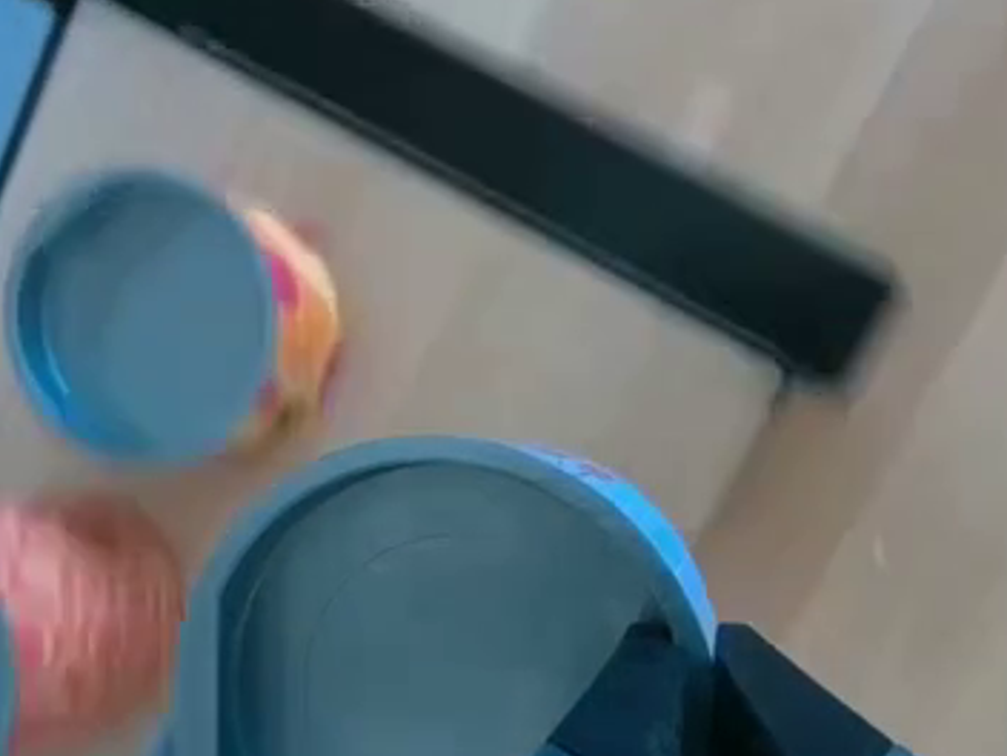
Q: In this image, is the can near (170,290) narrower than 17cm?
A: Yes
